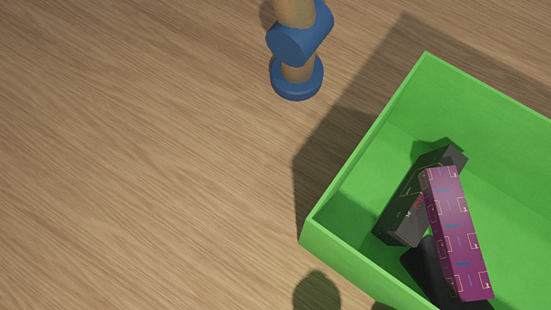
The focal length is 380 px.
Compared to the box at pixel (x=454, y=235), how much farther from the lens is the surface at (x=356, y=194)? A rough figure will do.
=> Behind the box at pixel (x=454, y=235), at a greater camera distance, sits the surface at (x=356, y=194), by 16 cm.
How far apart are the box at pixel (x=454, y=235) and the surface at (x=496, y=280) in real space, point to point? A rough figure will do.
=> The distance separating the box at pixel (x=454, y=235) and the surface at (x=496, y=280) is roughly 18 cm.
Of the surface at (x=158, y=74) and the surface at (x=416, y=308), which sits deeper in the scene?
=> Depth comparison of the surface at (x=158, y=74) and the surface at (x=416, y=308): the farther is the surface at (x=158, y=74).
